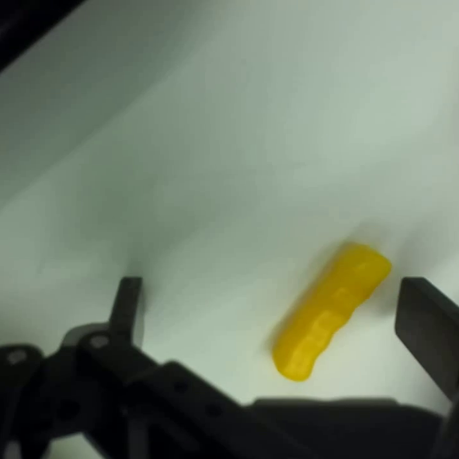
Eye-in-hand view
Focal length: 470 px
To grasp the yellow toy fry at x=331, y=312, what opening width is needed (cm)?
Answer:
1.7cm
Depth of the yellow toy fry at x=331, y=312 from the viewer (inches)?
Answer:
6.4in
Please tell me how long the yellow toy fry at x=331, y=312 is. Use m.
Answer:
0.054m
